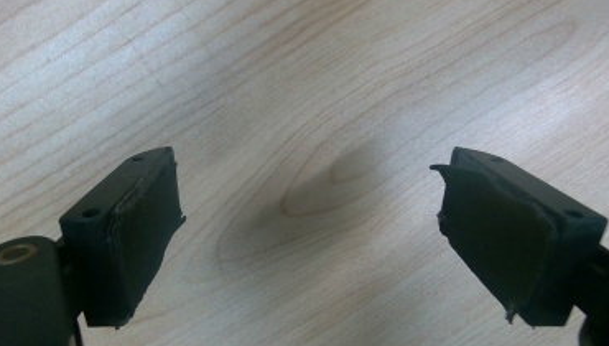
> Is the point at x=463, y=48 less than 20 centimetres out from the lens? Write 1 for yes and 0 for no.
1
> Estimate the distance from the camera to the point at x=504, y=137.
Approx. 13.5 centimetres
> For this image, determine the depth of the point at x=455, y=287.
Approx. 13.7 centimetres
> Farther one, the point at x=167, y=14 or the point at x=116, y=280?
The point at x=167, y=14
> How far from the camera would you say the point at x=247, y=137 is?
Approx. 13.0 centimetres
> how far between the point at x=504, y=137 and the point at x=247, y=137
Approx. 9.5 centimetres
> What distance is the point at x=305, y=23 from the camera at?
Approx. 13.0 centimetres
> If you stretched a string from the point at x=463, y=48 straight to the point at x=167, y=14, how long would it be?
Approx. 10.8 centimetres
